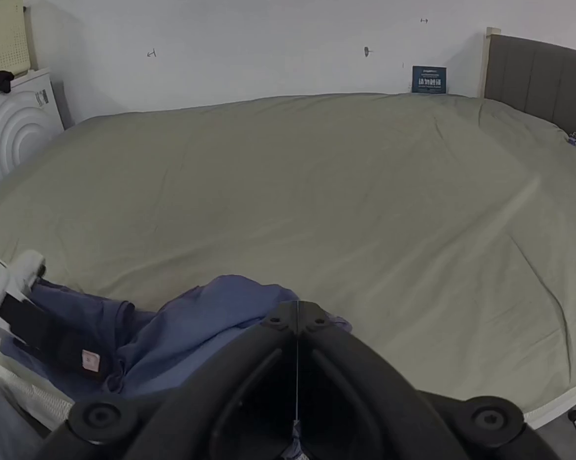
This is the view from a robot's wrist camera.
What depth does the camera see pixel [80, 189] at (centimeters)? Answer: 55.5
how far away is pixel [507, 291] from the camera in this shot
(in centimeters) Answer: 27.7
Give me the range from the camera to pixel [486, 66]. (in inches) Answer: 35.0
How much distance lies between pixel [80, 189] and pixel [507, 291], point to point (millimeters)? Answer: 837
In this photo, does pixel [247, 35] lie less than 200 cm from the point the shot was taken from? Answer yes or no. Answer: Yes.
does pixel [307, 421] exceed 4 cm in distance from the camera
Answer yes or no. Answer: Yes.
